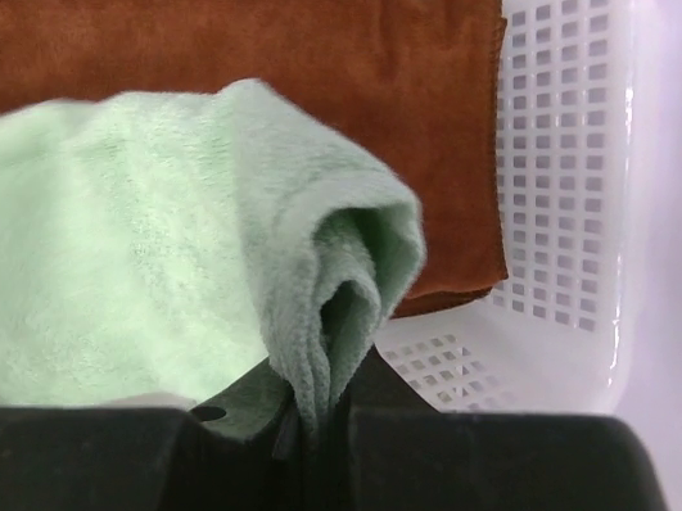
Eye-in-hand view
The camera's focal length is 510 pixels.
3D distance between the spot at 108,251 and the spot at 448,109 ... 18.0 centimeters
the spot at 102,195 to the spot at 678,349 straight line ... 25.8 centimeters
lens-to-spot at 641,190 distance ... 23.4 centimeters
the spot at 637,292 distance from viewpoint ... 24.6 centimeters
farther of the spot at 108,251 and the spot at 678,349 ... the spot at 678,349
